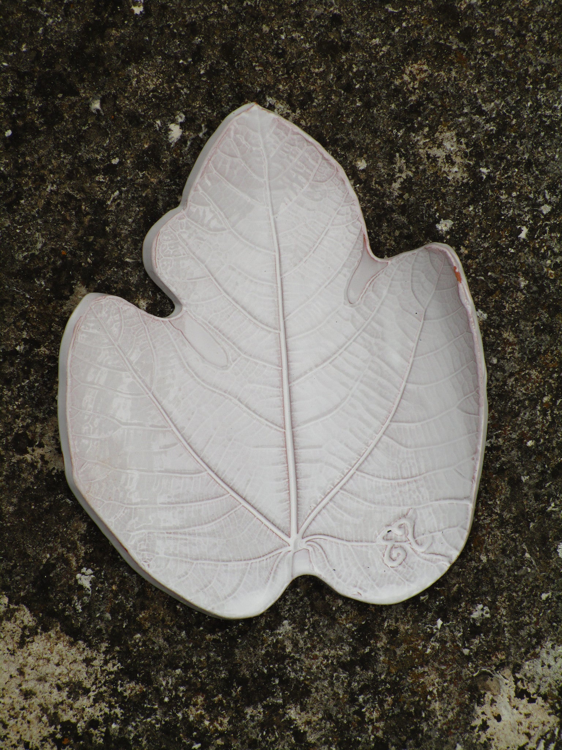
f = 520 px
- the white leaf-shaped dish at (276, 389) camera depth: 241 millimeters
- real distance the white leaf-shaped dish at (276, 389) to point (78, 115): 166 millimeters
- depth reading for point (513, 140): 271 millimeters
- Euclidean point (15, 177)–point (282, 14): 155 millimeters
- depth of point (282, 14): 262 millimeters
- depth to point (78, 115): 257 millimeters
- depth reading for point (15, 177): 256 millimeters
